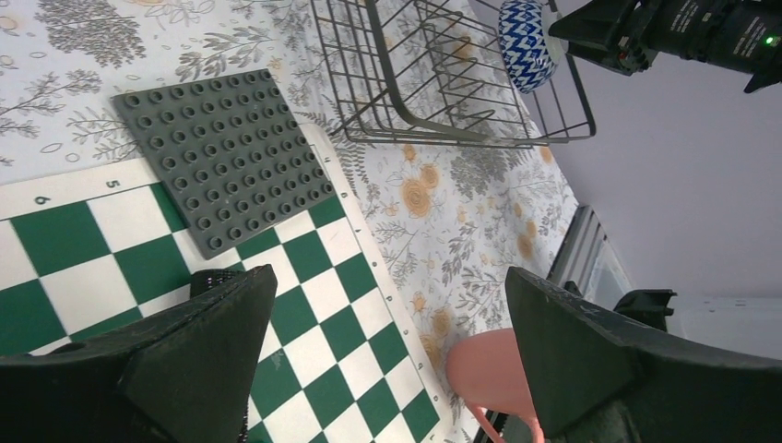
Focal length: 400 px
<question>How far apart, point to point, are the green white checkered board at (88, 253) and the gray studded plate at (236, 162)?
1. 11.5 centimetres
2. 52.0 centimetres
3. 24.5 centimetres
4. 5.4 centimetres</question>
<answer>1. 11.5 centimetres</answer>
